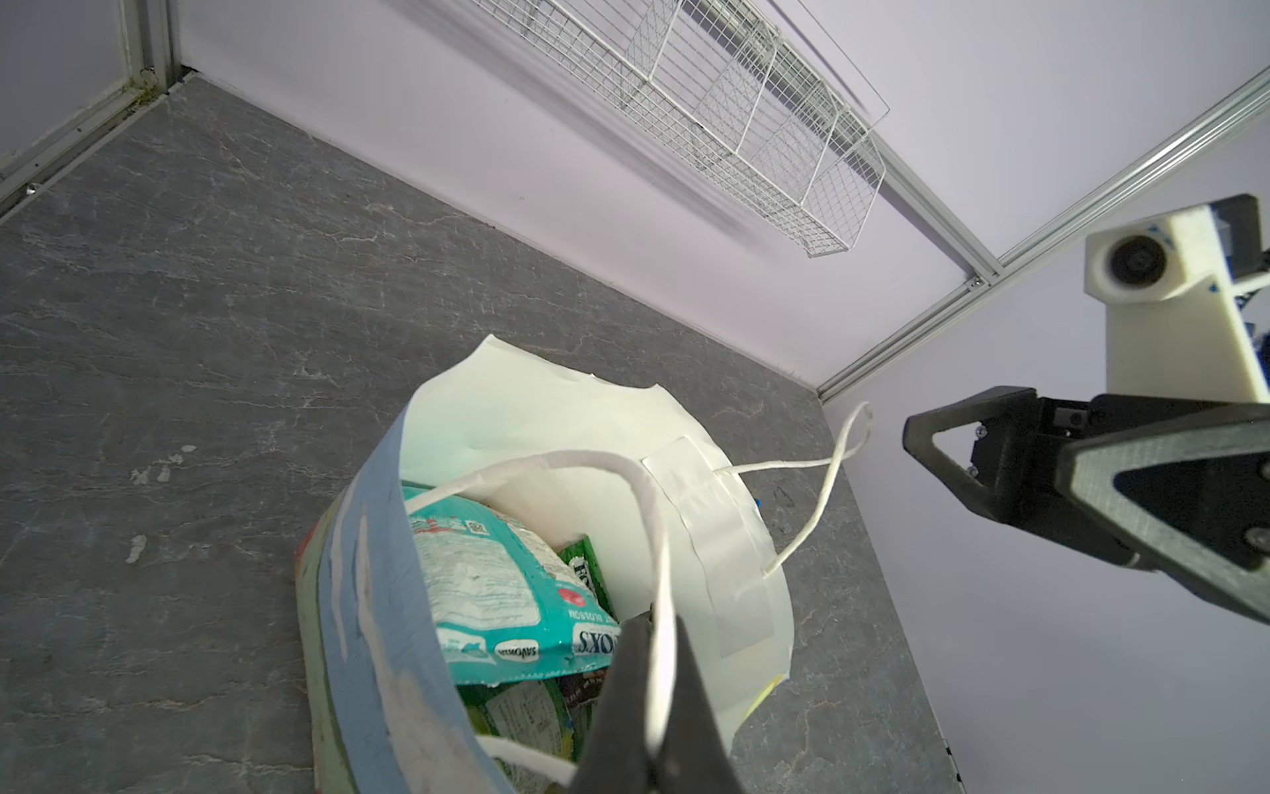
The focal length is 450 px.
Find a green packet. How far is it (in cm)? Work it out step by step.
Location: (579, 552)
Edges: (572, 544), (612, 606)
Size in pixels = √((612 - 572)² + (606 - 544)²) = 74 px
True size ≈ 4.8 cm
Distance = focal length · true size / size in pixels = 450 · 4.8 / 74 = 29.2 cm
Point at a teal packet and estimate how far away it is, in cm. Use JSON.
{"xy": [522, 621], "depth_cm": 21.5}
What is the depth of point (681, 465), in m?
0.276
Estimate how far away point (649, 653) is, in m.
0.081
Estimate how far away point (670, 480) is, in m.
0.273
